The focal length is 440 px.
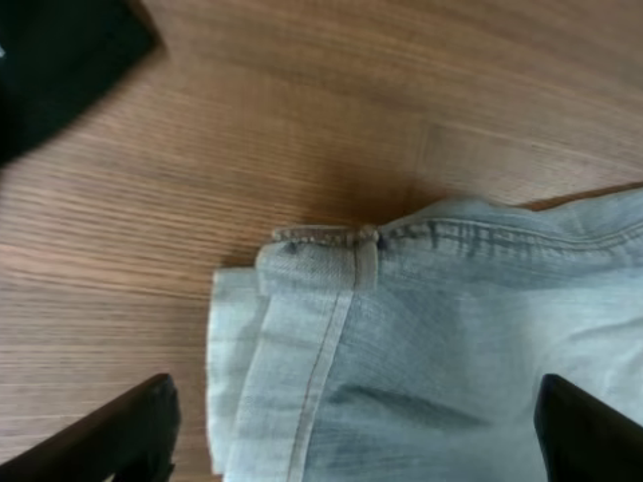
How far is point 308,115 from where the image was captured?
0.190m

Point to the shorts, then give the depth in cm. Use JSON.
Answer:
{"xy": [494, 322], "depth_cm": 22.9}

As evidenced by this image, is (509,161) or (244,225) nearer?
(244,225)

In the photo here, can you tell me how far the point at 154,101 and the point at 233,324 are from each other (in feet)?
0.322

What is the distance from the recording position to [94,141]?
0.566 feet

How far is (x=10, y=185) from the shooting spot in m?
0.169

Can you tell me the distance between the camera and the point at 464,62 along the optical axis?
0.659 feet

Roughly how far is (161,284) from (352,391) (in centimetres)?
10.3

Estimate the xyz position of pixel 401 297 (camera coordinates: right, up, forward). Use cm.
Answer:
(3.9, -2.8, 21.0)

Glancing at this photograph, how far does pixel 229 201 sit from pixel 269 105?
0.044 m

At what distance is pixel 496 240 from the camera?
0.698ft

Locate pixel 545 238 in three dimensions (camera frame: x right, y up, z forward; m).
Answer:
(0.120, 0.001, 0.223)

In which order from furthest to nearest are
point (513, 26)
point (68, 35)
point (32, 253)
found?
point (513, 26)
point (32, 253)
point (68, 35)

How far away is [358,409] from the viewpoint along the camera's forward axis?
217 millimetres

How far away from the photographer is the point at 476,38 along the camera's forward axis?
20.0 centimetres

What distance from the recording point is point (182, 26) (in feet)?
0.561

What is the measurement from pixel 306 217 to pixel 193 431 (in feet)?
0.371

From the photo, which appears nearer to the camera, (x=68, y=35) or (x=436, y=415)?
(x=68, y=35)
